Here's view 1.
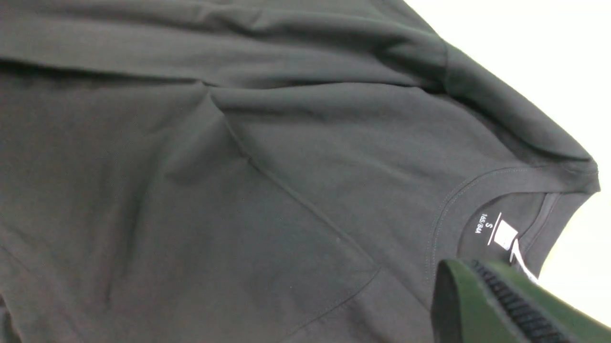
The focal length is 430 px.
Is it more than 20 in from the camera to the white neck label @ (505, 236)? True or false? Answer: false
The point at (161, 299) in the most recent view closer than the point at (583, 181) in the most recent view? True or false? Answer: true
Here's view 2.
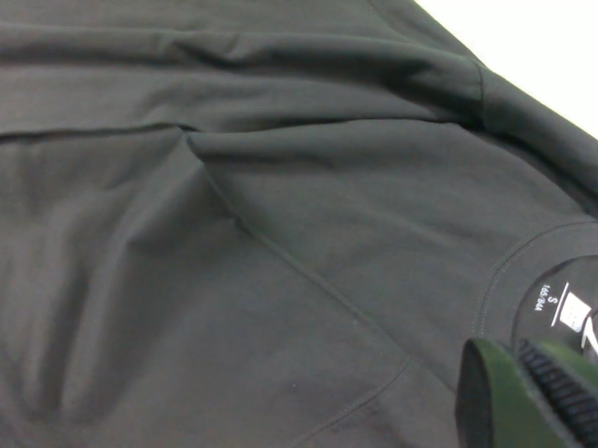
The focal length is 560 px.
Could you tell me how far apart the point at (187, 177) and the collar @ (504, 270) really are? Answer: They're about 8.3 in apart.
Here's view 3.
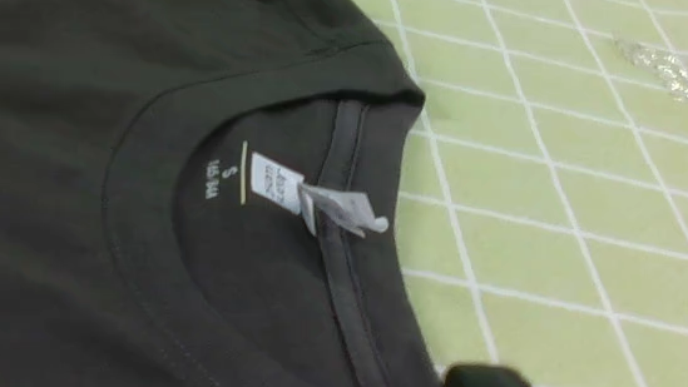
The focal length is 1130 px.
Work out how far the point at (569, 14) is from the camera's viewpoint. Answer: It's 21.7 in away.
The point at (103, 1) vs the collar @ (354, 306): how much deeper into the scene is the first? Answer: About 3.3 in further away.
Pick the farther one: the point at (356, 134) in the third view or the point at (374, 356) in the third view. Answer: The more distant is the point at (356, 134) in the third view.
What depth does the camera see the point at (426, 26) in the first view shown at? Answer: Approximately 16.4 in.
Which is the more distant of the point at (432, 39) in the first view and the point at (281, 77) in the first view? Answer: The point at (432, 39) in the first view is more distant.
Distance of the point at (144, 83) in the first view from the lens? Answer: 13.0 in, roughly.
